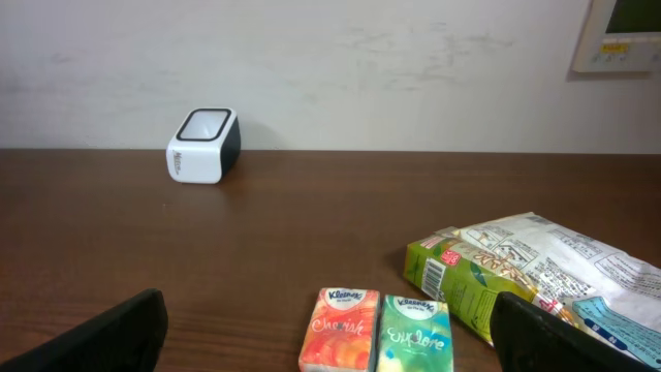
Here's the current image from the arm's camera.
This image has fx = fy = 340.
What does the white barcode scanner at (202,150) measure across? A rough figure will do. 12 cm.
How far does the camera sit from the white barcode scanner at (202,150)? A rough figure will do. 51 cm.
